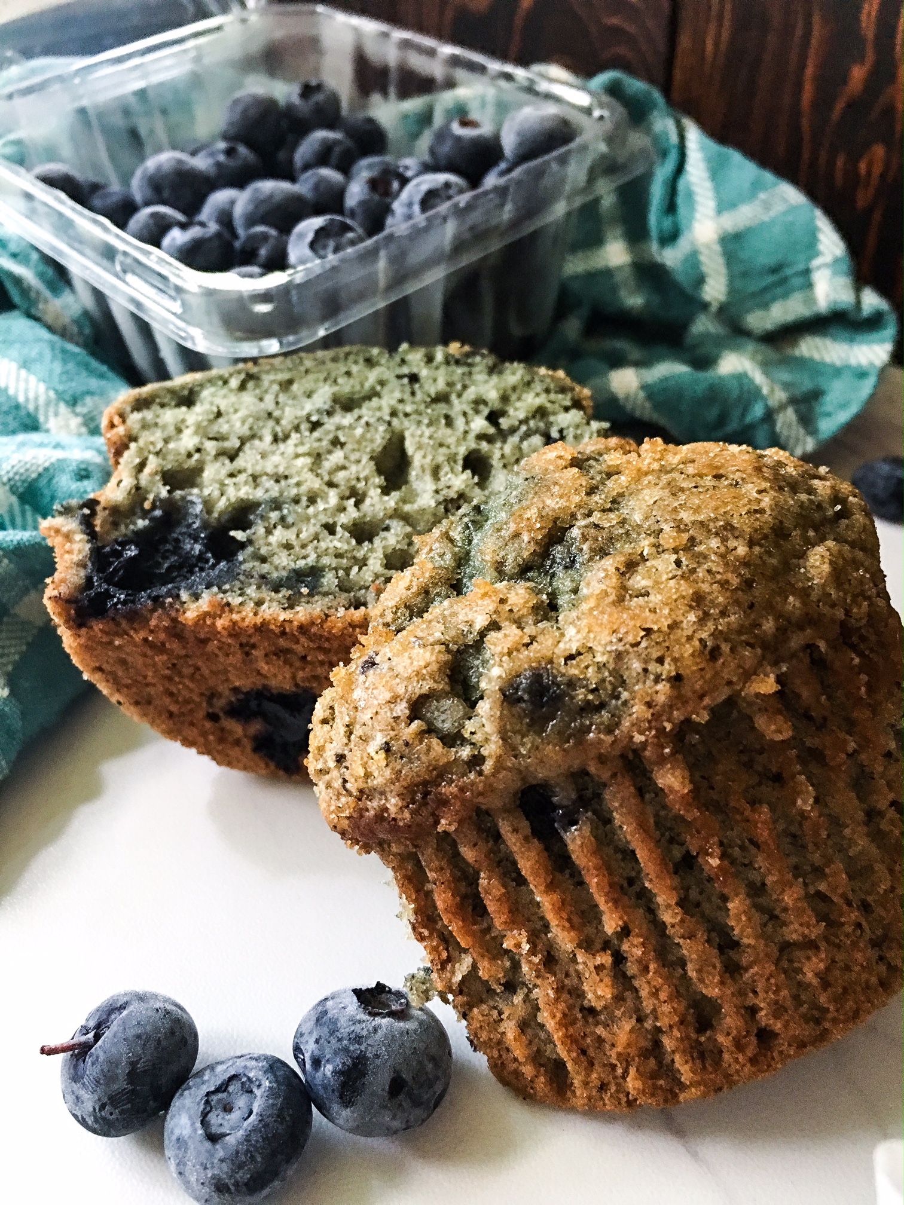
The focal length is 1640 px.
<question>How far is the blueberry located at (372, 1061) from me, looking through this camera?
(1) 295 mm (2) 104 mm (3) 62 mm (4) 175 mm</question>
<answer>4</answer>
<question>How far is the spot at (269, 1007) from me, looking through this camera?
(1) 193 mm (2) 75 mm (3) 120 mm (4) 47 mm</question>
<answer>1</answer>
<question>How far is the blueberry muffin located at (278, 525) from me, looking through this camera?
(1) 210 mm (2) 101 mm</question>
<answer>1</answer>
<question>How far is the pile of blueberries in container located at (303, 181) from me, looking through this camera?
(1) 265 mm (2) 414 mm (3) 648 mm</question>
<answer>1</answer>
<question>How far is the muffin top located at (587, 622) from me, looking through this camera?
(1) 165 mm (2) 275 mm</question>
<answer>1</answer>
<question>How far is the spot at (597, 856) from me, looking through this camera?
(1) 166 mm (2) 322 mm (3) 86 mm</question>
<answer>1</answer>
